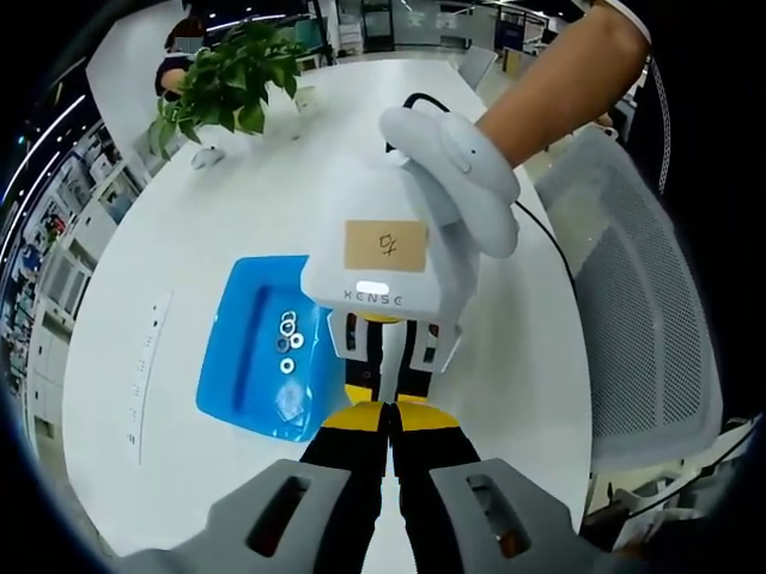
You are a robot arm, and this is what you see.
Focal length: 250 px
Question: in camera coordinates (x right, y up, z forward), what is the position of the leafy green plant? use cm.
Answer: (-31.4, 38.1, 35.0)

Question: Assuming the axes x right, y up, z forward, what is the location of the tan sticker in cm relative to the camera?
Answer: (0.1, 1.3, 7.5)

